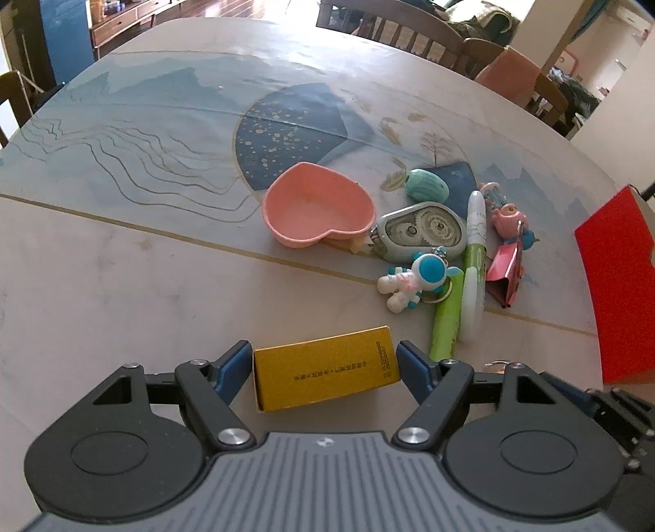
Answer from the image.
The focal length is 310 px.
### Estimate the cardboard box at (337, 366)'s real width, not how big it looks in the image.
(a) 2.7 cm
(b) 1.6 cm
a

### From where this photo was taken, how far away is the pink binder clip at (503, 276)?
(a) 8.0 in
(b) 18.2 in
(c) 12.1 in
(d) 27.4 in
a

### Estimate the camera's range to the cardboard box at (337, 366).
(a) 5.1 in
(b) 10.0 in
a

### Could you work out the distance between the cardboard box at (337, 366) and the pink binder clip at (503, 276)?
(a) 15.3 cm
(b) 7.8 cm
a

